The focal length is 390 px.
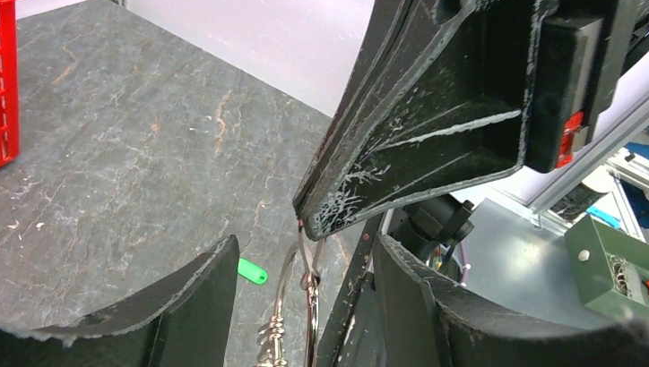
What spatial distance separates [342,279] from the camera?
534 millimetres

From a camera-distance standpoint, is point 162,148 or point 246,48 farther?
point 246,48

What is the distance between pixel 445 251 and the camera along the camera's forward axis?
0.623 metres

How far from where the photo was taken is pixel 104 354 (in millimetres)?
50

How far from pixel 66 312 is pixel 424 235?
0.447 meters

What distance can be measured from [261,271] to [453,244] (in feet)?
0.845

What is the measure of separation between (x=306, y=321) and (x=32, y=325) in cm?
28.6

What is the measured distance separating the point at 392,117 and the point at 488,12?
0.042 m

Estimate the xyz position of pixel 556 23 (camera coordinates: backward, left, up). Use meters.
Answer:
(-0.112, -0.065, 0.045)

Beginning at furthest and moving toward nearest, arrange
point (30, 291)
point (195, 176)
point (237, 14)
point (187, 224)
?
1. point (237, 14)
2. point (195, 176)
3. point (187, 224)
4. point (30, 291)

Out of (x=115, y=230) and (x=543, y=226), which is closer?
(x=115, y=230)

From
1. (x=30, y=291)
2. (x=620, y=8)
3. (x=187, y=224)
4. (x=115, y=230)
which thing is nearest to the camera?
(x=620, y=8)

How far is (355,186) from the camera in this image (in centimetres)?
13.2

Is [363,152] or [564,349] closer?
[564,349]

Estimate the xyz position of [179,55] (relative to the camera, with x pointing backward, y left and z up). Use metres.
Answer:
(-0.768, 0.289, 0.256)

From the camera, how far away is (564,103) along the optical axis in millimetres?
121

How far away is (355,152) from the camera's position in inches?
4.88

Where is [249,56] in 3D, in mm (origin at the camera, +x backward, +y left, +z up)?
(-840, 163, 274)

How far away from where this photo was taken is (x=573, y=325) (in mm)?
633

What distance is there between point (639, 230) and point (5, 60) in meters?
1.213

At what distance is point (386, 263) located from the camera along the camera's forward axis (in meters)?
0.125

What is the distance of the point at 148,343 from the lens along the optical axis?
0.063 metres

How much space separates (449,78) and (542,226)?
80.2cm
